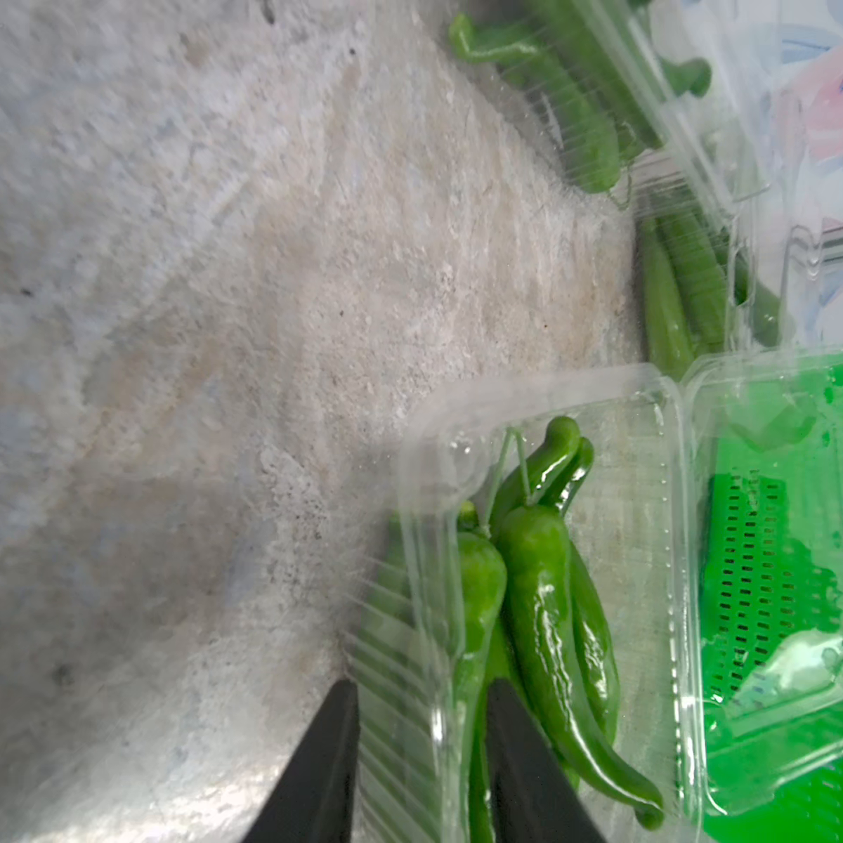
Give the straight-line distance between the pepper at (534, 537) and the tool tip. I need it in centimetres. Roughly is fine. 5
